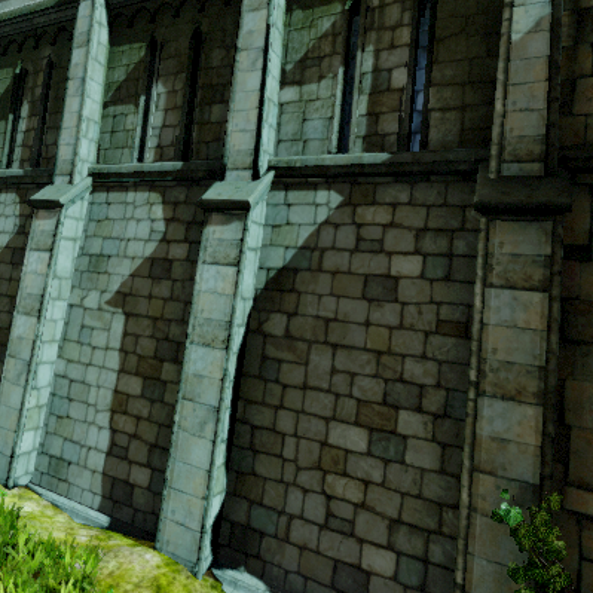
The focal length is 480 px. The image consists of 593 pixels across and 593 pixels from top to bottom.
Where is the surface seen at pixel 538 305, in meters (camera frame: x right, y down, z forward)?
(2.44, 0.06, 5.27)

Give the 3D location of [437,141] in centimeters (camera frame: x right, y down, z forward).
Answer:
(180, -204, 633)

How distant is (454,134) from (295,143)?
2.19 meters

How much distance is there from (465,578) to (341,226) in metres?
4.14

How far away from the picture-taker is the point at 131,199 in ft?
26.3

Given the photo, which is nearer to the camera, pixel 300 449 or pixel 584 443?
pixel 584 443

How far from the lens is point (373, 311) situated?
6347mm

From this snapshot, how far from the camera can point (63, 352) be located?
8076mm

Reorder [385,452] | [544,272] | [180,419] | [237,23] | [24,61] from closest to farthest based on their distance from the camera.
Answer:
[544,272], [385,452], [180,419], [237,23], [24,61]

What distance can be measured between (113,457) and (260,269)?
3779 mm

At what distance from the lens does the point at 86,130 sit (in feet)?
26.8

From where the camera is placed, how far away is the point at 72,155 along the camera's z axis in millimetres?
8134

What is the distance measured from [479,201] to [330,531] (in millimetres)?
4281

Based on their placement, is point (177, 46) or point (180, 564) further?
point (177, 46)

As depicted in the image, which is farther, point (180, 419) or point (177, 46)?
point (177, 46)

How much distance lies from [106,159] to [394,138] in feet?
17.2

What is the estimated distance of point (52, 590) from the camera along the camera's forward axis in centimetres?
505

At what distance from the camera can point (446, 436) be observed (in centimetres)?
589

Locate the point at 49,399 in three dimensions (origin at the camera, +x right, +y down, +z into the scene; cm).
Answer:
(-436, 179, 805)

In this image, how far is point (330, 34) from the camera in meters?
6.86

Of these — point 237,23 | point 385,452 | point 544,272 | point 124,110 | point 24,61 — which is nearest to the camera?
point 544,272

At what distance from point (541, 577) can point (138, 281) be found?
246 inches

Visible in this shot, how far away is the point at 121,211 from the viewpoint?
805 cm
